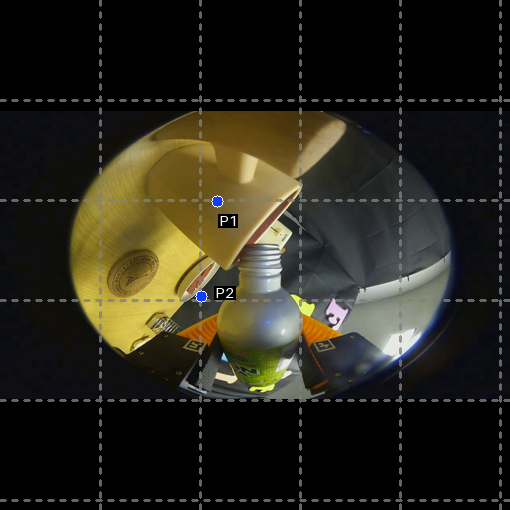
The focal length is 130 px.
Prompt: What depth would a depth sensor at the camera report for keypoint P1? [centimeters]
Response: 4.9 centimeters or so.

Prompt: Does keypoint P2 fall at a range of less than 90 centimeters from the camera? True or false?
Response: true

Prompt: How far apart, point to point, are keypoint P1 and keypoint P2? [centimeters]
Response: Around 63.6 centimeters.

